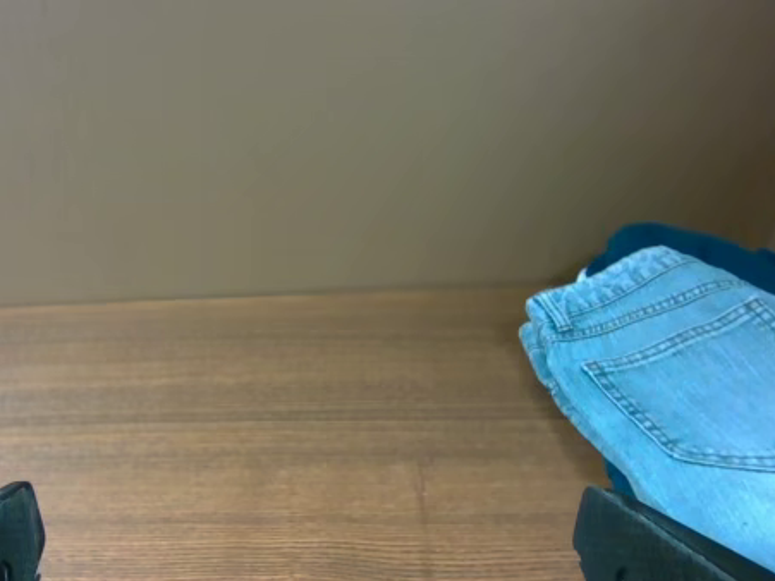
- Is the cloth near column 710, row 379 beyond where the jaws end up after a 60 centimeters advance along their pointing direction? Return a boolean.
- false
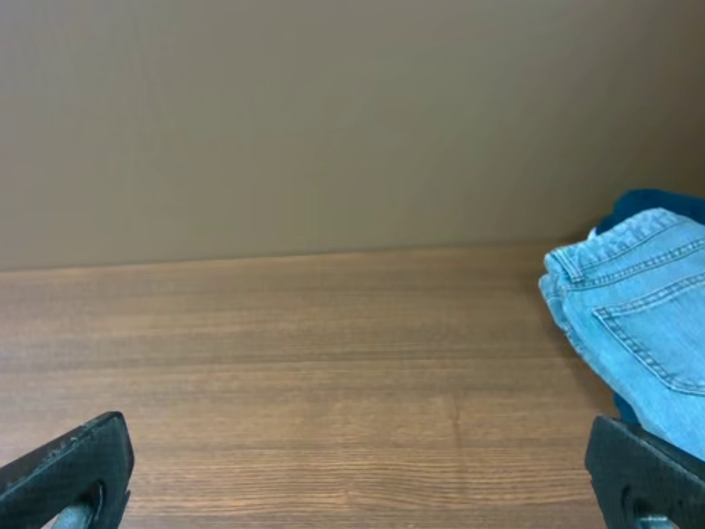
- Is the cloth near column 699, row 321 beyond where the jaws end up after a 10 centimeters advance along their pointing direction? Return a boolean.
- true
